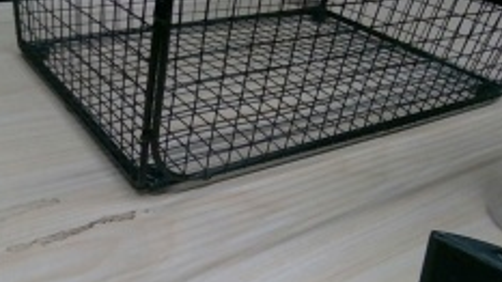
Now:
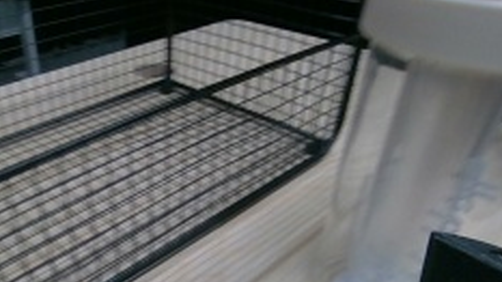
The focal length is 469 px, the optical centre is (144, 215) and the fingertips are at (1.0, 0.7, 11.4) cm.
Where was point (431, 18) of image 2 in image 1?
out of view
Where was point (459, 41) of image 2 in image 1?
out of view
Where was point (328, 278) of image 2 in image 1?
out of view
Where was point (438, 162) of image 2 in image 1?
out of view
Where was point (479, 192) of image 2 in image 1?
out of view
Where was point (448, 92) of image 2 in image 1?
out of view
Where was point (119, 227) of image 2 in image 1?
[279, 111]
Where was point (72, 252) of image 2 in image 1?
[233, 121]
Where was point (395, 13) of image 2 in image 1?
out of view
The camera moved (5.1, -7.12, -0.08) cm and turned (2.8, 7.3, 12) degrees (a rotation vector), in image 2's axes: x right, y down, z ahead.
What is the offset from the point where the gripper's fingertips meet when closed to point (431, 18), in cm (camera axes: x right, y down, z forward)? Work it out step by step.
Match in image 1: out of view, so can't triangulate
Depth by eye ≈ 15.0 cm
Right of the camera ≈ 9.3 cm
Down from the camera ≈ -6.4 cm
Offset = (right, down, depth) - fingertips = (9.3, -6.4, 15.0) - (1.0, 0.7, 11.4) = (8.3, -7.1, 3.6) cm
Would the fingertips close on that exact spot? no
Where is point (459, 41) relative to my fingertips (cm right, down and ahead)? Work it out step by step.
Match in image 1: out of view, so can't triangulate
Depth by eye ≈ 14.6 cm
Right of the camera = (x - centre x) × depth / focal length = (459 - 144) × 14.6 / 469 = 9.8 cm
Down from the camera = (y - centre y) × depth / focal length = (41 - 215) × 14.6 / 469 = -5.4 cm
Offset = (right, down, depth) - fingertips = (9.8, -5.4, 14.6) - (1.0, 0.7, 11.4) = (8.8, -6.1, 3.2) cm
Would the fingertips close on that exact spot? no
